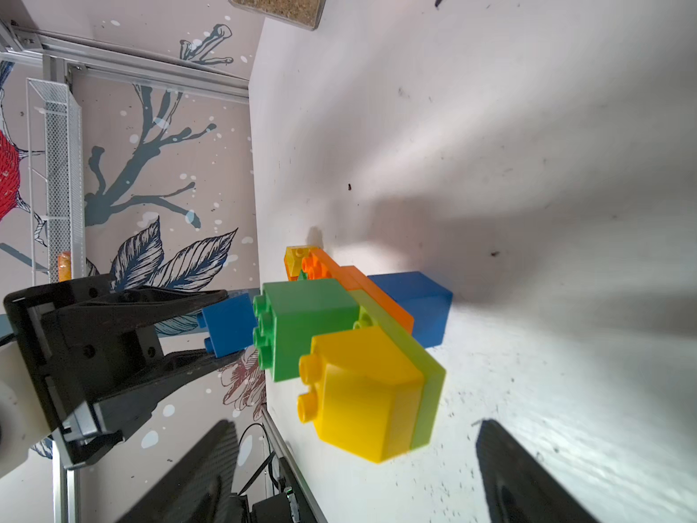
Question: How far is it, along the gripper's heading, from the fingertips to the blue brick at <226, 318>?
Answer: 8.4 centimeters

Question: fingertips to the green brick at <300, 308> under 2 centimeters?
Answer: No

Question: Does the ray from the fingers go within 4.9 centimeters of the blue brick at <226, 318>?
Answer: No

